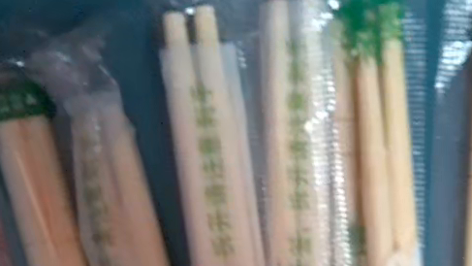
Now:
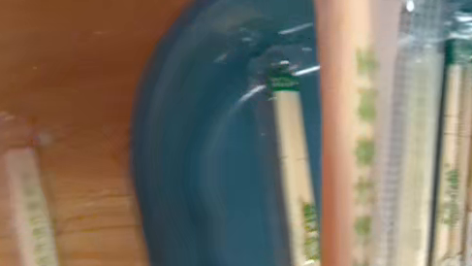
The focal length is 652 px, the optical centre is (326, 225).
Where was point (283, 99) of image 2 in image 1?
[13, 136]
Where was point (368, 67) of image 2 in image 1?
moved
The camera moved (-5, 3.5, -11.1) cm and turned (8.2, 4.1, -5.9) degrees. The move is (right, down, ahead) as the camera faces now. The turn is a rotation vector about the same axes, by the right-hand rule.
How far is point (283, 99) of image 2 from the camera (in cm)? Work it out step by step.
Same point in image 1: (13, 136)
Lens distortion: small, but non-square pixels can throw off triangulation
Depth ≈ 22.2 cm
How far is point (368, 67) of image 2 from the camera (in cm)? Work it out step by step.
Same point in image 1: it moved, so can't triangulate
Depth ≈ 8.0 cm
